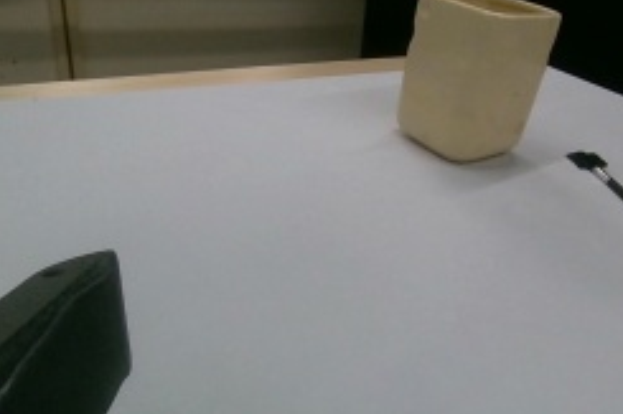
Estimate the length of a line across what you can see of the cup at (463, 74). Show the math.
Actual span: about 9.5 cm
Edge pixels: (408, 60), (534, 92)
Apparent span = sqrt((534 - 408)^2 + (92 - 60)^2) = 130 px
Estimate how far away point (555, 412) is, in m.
0.23
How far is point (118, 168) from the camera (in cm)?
34.2
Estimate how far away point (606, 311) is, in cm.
28.7
